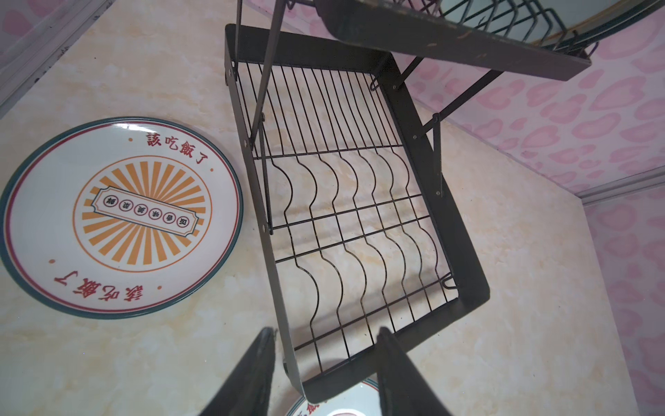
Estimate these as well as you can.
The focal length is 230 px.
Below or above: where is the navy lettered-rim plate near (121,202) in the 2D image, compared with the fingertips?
The navy lettered-rim plate near (121,202) appears above the fingertips in the 2D image.
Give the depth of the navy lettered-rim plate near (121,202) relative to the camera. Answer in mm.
Its depth is about 249 millimetres.
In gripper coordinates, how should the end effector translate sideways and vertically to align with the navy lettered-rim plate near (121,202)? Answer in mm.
It's 218 millimetres to the left and 20 millimetres down in the gripper's frame.
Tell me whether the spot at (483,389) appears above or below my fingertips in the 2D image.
In the 2D image, the spot at (483,389) is below the fingertips.
